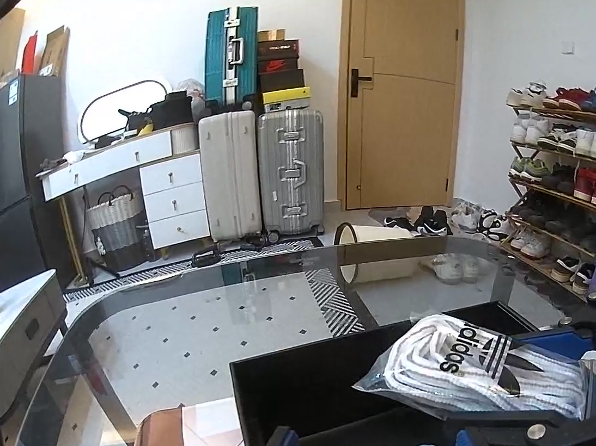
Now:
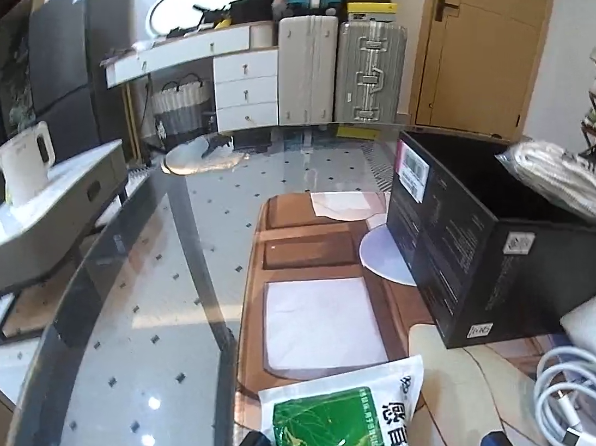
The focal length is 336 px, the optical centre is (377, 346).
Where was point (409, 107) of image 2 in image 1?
[338, 192]
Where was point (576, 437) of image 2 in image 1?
out of view
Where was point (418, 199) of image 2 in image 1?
out of view
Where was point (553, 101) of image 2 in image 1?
[478, 157]
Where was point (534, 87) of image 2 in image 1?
[458, 146]
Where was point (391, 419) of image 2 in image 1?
out of view
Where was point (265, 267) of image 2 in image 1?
out of view
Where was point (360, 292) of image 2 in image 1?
out of view
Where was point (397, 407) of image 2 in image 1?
out of view
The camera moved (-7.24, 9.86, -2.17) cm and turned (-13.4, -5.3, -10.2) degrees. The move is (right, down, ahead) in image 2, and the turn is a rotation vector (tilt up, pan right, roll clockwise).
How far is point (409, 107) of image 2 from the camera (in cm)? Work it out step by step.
Same point in image 1: (338, 192)
Lens distortion: too large to triangulate
Depth ≈ 190.5 cm
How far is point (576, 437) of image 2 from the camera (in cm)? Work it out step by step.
Same point in image 1: out of view, so can't triangulate
Depth ≈ 11.9 cm
